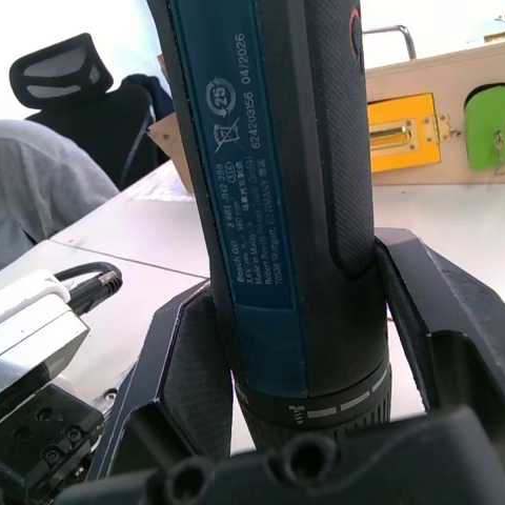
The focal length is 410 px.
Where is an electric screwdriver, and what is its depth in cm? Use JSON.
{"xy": [268, 74], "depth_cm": 6.0}
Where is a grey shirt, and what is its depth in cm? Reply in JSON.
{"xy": [37, 183], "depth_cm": 83.4}
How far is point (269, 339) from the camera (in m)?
0.076
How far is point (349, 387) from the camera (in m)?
0.082
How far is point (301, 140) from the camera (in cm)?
6.4
